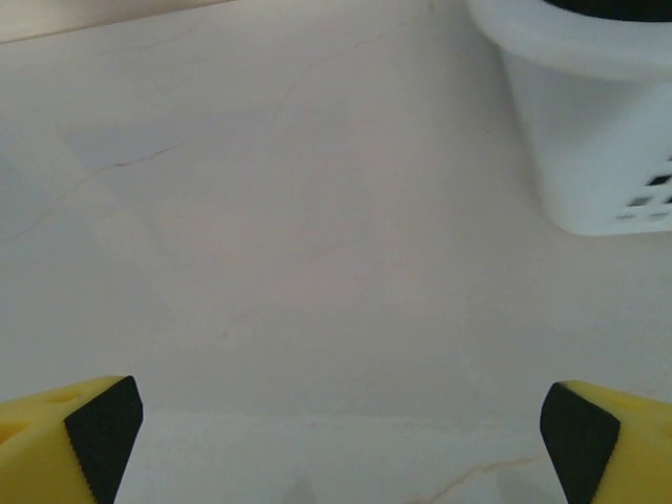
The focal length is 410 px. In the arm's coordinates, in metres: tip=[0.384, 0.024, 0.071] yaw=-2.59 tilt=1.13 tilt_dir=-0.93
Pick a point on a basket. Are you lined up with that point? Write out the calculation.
Basket: at (588, 126)
Going straight down, the gripper lands at: (372, 454)
Offset right in the picture: about 0.074 m
Offset up in the picture: about 0.068 m
Picture right, in the arm's axes = (cos(yaw), sin(yaw)) = (cos(-2.59), sin(-2.59)) = (-0.852, -0.524)
Picture up, in the arm's axes = (-sin(yaw), cos(yaw)) = (0.524, -0.852)
Move = offset right * picture right + offset up * picture up = 0.074 * (-0.852, -0.524) + 0.068 * (0.524, -0.852) = (-0.027, -0.097) m
Target = tip + move = (0.384, 0.024) + (-0.027, -0.097) = (0.357, -0.073) m
Length of the move = sqrt((-0.027)^2 + (-0.097)^2) = 0.101 m
Lined up (within 0.02 m)? 0.101 >= 0.02, so no
